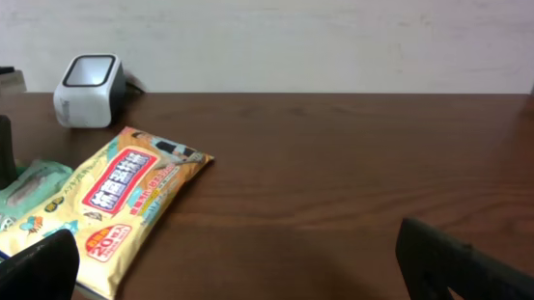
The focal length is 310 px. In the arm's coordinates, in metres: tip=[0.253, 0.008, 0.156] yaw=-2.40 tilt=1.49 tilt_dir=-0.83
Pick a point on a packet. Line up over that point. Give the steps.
Packet: pixel (111, 202)
Spot straight below the gripper: below the picture
Offset right in the picture ≈ -0.116 m
Offset up in the picture ≈ 0.165 m
Picture right, in the arm's axes = (cos(yaw), sin(yaw)) = (cos(-2.40), sin(-2.40)) = (-0.737, -0.675)
Picture up, in the arm's axes = (-sin(yaw), cos(yaw)) = (0.675, -0.737)
Move = offset right · picture right + offset up · picture up = -0.116 · (-0.737, -0.675) + 0.165 · (0.675, -0.737) = (0.197, -0.043) m
Target = tip + move = (0.253, 0.008) + (0.197, -0.043) = (0.450, -0.035) m
Length of the move = √(0.197² + (-0.043)²) = 0.202 m
Already lined up (within 0.02 m)? 0.202 ≥ 0.02, so no
